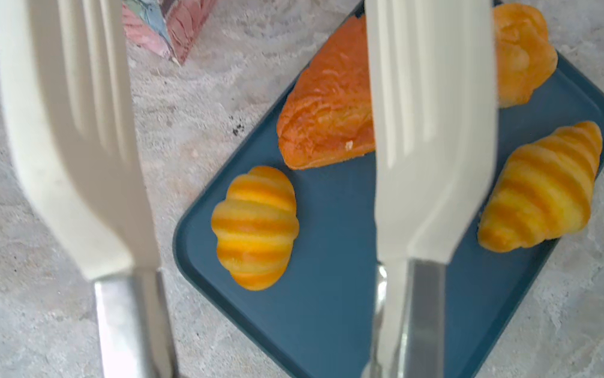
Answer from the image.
| measured depth of the striped roll at pixel [255, 226] | 30.2cm |
| pixel [350, 344] depth value | 34.9cm |
| farther from camera (pixel [597, 73] vs pixel [9, 181]) | pixel [597, 73] |
| spatial distance pixel [595, 320] to the striped roll at pixel [255, 226] | 33.3cm |
| est. distance pixel [14, 280] to pixel [350, 344] | 28.0cm |
